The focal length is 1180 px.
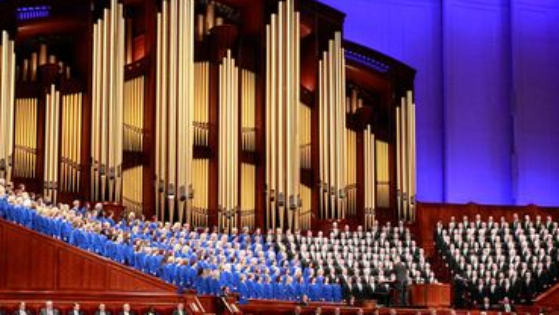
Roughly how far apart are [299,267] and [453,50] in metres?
8.82

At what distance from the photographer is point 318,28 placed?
21291mm

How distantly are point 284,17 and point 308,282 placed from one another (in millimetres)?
5677

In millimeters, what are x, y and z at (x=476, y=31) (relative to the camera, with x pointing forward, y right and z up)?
(24497, 4037, 2596)

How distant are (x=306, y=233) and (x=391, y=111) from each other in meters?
3.70

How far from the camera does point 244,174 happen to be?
20.0 m

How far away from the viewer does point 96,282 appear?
14543 millimetres

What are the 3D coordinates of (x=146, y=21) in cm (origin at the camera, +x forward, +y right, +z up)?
(1961, -222, 226)

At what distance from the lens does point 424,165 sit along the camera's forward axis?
78.2 ft

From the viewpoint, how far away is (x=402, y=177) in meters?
21.7

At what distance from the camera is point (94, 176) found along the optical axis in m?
18.4

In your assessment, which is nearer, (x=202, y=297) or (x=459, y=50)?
(x=202, y=297)

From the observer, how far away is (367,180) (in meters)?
21.3

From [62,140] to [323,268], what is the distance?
4.52 m

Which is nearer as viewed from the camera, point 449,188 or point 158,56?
point 158,56

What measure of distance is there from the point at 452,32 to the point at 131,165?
27.6 feet

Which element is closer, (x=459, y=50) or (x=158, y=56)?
(x=158, y=56)

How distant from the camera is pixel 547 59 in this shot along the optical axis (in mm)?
24755

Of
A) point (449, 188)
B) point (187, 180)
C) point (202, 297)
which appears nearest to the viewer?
point (202, 297)

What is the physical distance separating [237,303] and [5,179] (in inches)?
181

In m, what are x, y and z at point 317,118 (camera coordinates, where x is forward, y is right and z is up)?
(20.94, 0.67, 0.68)

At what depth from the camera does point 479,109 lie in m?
24.3

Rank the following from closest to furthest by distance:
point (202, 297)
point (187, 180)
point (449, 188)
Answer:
point (202, 297) < point (187, 180) < point (449, 188)
